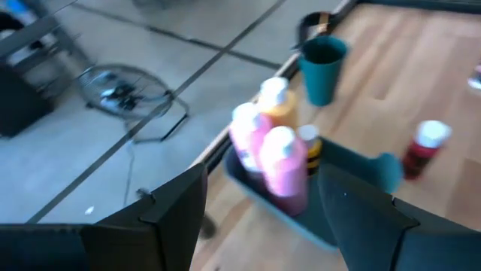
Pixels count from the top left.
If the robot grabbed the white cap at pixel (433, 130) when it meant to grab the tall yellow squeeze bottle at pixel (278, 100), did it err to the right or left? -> right
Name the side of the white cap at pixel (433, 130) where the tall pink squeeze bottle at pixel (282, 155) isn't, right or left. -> right
